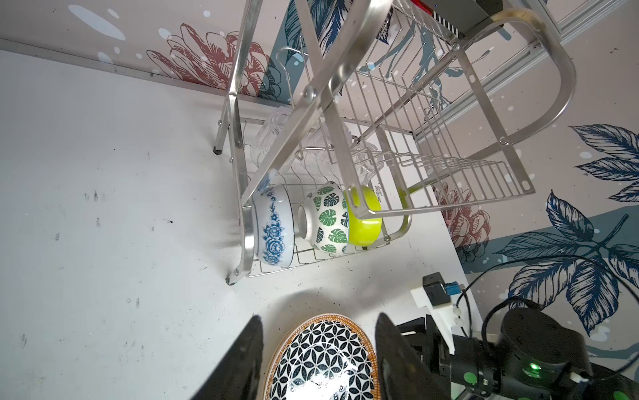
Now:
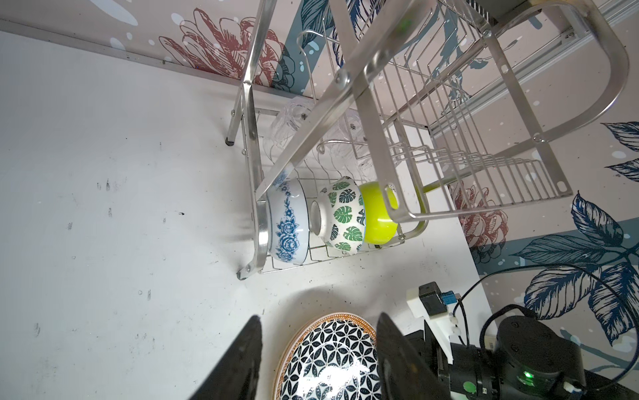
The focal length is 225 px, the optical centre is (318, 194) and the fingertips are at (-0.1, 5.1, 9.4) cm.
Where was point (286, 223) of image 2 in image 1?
[272, 227]
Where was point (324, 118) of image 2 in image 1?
[297, 128]
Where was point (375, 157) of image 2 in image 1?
[340, 161]
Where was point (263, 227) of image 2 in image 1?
[249, 231]
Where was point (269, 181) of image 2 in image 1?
[253, 187]
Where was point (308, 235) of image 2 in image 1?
[293, 238]
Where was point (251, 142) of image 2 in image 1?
[237, 150]
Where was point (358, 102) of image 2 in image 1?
[325, 114]
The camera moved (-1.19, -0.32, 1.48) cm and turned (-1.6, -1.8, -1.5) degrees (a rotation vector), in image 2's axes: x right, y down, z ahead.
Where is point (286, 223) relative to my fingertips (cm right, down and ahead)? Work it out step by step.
In image 1: (272, 227)
Lens distortion: small
Without the rotation = (272, 227) rotated by (1.6, 1.8, 1.5) degrees = (279, 219)
Parallax in x = 279 − 286 = -7 px, too small to triangulate
Depth by eye ≈ 27.4 cm
Right of the camera ≈ -3.8 cm
Down from the camera ≈ 3.2 cm
Offset = (right, down, depth) − fingertips = (-3.8, 3.2, 27.4) − (-0.1, 5.1, 9.4) = (-3.7, -1.9, 18.0) cm
Between the fingers? no
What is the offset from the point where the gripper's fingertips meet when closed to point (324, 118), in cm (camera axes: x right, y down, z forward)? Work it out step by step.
In image 1: (297, 128)
Lens distortion: small
Without the rotation = (297, 128) rotated by (1.6, 1.8, 1.5) degrees = (306, 121)
Parallax in x = 306 − 324 = -18 px
Pixels from centre = 306 − 318 = -12 px
Depth = (focal length × move right − pixels from centre × move ahead) / parallax = (225 × (-1.19) − (-12) × 1.48) / (-18) = (-267.75 − (-17.76)) / (-18) = -249.99 / (-18) = 13.9 cm
Right of the camera ≈ 0.4 cm
Down from the camera ≈ -4.4 cm
Offset = (right, down, depth) − fingertips = (0.4, -4.4, 13.9) − (-0.1, 5.1, 9.4) = (0.5, -9.5, 4.5) cm
Between the fingers? no
